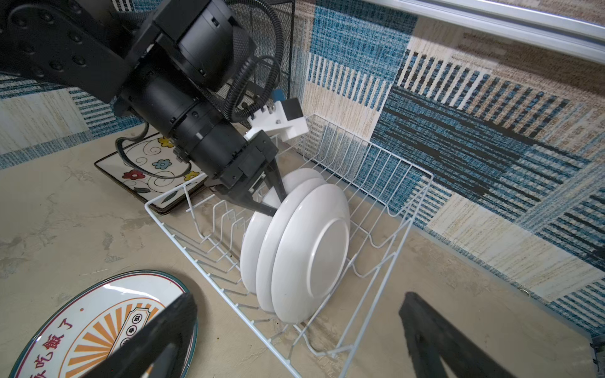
Along the approach axis only, how far from the fingertips to the round white plate at <314, 244>? Tell me briefly.
The round white plate at <314, 244>: 14.9 cm.
For the next grasp on the round white plate at <314, 244>, shift left or shift right? Tell me briefly.
Right, as far as I can tell.
